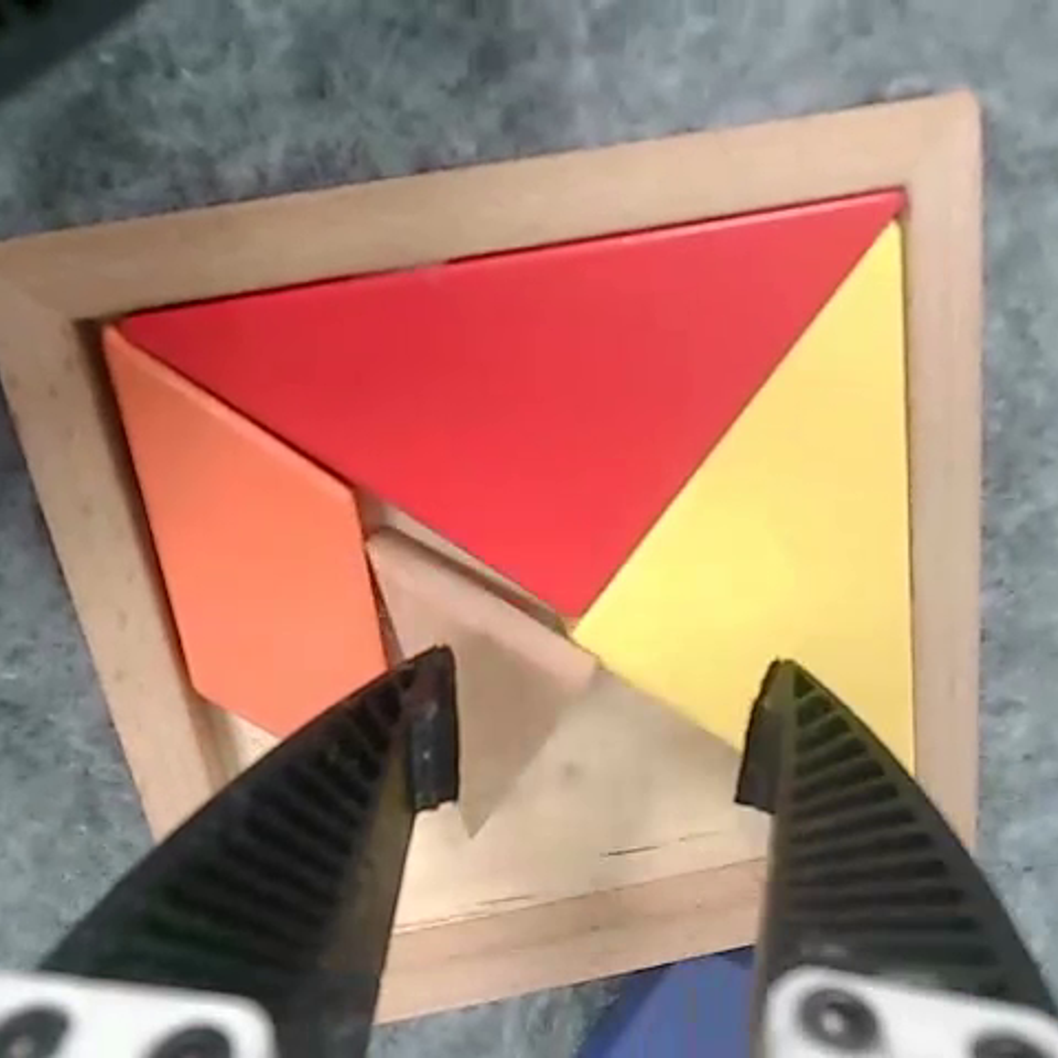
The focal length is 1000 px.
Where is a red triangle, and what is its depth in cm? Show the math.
Position in the image: (527, 397)
Edge pixels: (510, 254), (569, 615)
Apparent size = √((569 - 510)² + (615 - 254)²) = 366 px
Real size ≈ 4.9 cm
Distance = focal length × real size / apparent size = 1000 × 4.9 / 366 = 13.4 cm
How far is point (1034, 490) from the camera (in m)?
0.158
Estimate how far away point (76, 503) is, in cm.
12.8
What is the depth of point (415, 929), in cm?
16.1
